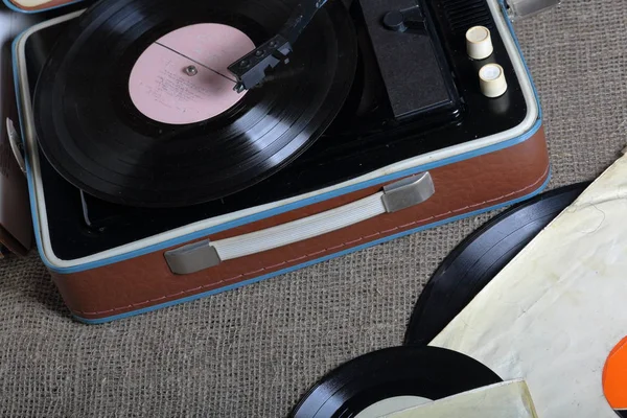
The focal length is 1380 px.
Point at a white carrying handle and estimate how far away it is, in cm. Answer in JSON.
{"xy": [301, 227], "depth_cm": 102.5}
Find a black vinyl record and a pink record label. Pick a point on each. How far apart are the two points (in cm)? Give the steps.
Black vinyl record: at (483, 260), depth ≈ 104.2 cm
Pink record label: at (188, 73), depth ≈ 108.3 cm
Difference across the image ≈ 26.8 cm
Depth difference = 108.3 - 104.2 = 4.1 cm
Total distance = sqrt(difference across the image^2 + depth difference^2) = sqrt(26.8^2 + 4.1^2) = 27.1 cm
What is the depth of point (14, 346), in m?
1.08
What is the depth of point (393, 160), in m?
1.01
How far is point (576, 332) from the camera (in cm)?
100.5
